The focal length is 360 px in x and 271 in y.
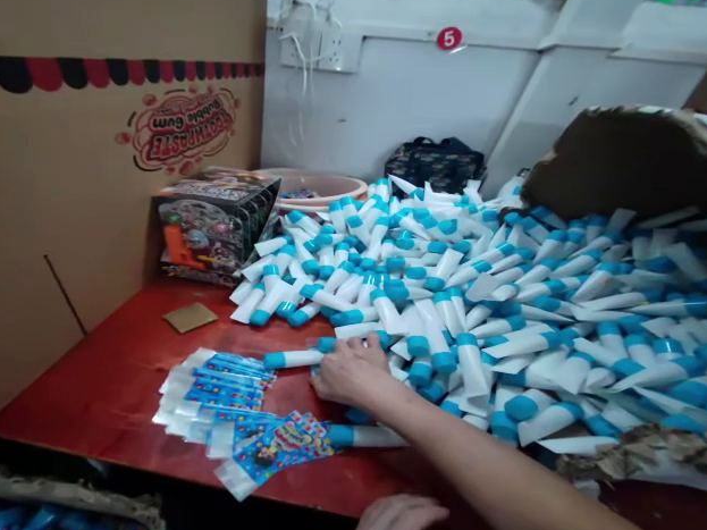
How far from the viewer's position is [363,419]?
0.42 m

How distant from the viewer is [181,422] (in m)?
0.39

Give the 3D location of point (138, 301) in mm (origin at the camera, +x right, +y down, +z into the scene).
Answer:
(-359, 80, 560)

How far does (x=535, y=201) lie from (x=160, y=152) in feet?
2.18

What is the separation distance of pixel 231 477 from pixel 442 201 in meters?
0.71

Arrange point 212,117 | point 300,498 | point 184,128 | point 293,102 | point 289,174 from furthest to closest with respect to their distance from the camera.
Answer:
1. point 289,174
2. point 293,102
3. point 212,117
4. point 184,128
5. point 300,498

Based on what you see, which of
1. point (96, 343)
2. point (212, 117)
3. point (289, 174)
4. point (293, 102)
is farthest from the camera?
point (289, 174)

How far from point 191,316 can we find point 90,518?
341 millimetres

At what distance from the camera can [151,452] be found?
35.8 cm

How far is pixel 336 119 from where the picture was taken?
35.92 inches

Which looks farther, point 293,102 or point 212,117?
point 293,102

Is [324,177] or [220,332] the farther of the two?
[324,177]

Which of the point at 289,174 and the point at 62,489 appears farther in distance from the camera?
the point at 289,174

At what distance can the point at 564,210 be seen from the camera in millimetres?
729

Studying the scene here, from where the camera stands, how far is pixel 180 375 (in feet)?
1.44

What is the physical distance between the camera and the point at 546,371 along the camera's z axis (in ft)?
1.59

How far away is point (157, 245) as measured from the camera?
1.908 ft

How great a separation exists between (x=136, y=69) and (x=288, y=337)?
20.24 inches

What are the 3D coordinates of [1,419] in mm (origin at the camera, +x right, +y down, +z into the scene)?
(-401, 233, 365)

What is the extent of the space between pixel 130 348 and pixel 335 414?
30.8 cm

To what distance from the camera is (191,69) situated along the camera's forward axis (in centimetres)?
53.7

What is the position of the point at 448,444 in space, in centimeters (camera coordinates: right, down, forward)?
(8.1, 20.8, 32.2)

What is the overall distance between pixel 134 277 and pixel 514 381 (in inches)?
23.67
